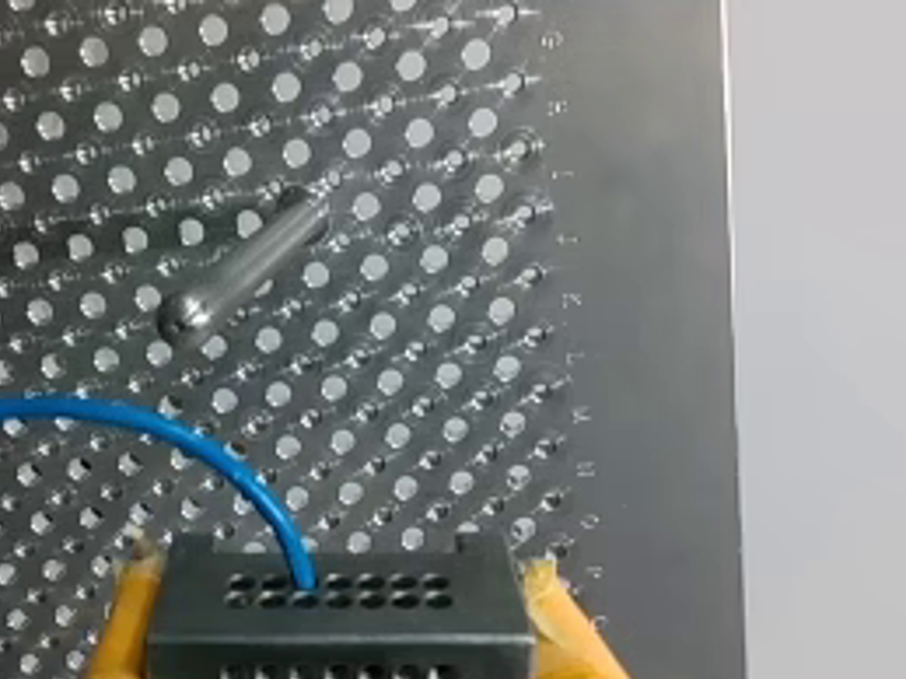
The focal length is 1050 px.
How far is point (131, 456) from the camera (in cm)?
39.1
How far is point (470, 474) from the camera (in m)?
0.371
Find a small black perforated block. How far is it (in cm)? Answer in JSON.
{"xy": [404, 638], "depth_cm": 10.9}
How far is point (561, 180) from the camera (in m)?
0.333
